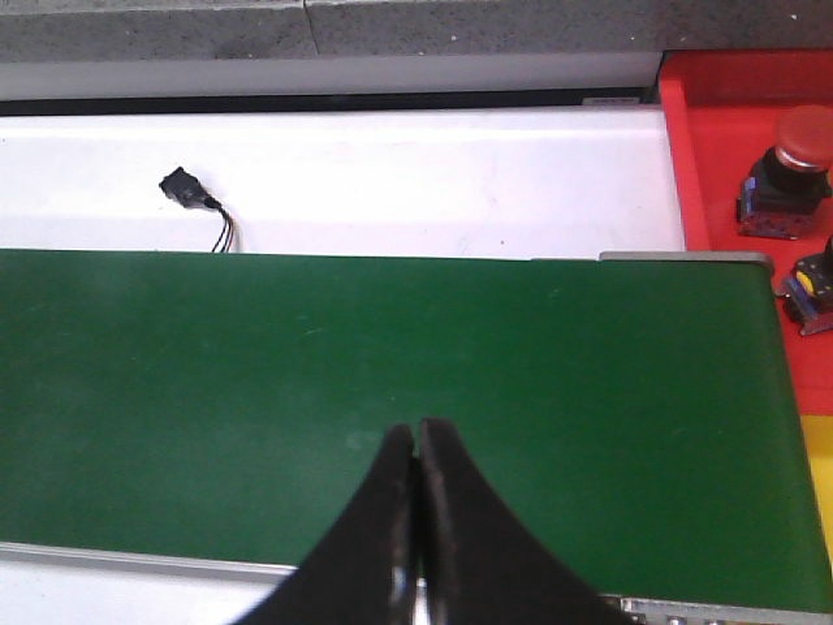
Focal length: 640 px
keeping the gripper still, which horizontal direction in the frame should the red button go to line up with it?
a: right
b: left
b: left

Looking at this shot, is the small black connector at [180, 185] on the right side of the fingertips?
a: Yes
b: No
b: No

